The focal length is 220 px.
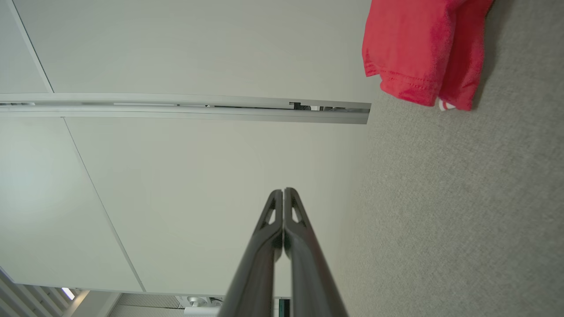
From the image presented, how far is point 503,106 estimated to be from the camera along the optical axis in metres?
0.133

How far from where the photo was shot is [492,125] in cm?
14.1

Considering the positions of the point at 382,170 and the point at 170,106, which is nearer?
the point at 382,170

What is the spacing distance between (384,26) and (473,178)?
0.523ft

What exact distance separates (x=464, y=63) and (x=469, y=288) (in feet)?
0.533

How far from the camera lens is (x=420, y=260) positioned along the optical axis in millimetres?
209

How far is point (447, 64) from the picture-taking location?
0.475 ft

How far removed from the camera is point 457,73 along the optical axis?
150mm

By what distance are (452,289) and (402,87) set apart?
167 mm

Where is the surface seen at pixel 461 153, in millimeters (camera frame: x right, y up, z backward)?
(142, 3, -166)

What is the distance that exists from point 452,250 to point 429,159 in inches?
3.18

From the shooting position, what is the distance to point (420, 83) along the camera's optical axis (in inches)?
6.03

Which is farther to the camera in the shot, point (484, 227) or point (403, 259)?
point (403, 259)

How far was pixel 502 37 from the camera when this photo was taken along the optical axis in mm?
133

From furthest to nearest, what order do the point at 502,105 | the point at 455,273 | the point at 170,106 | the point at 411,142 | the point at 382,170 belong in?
the point at 170,106 > the point at 382,170 > the point at 411,142 > the point at 455,273 > the point at 502,105

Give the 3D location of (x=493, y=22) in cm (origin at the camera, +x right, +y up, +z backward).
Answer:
(14.7, 9.3, -14.0)

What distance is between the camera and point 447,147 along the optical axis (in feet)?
0.598

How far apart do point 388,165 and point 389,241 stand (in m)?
0.099

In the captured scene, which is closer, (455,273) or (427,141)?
(455,273)

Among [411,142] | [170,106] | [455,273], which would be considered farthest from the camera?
[170,106]

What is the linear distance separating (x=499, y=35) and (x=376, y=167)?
0.224 metres

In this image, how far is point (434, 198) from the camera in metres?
0.194

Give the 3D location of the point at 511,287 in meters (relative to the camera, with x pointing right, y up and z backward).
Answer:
(0.141, -0.079, -0.122)
